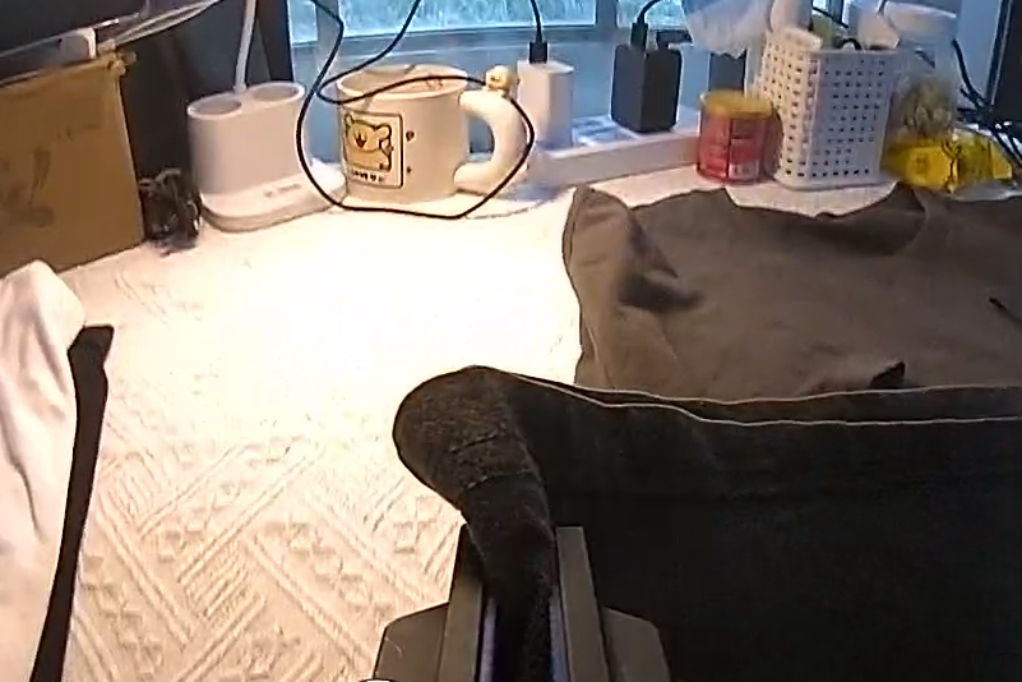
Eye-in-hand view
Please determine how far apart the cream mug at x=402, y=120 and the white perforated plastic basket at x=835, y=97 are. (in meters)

around 0.318 m

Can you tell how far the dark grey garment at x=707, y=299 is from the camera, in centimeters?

around 42.6 cm

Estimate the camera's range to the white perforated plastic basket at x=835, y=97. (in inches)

around 21.0 in

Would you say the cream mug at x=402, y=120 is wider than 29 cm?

nope

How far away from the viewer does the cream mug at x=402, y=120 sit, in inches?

around 19.9 in

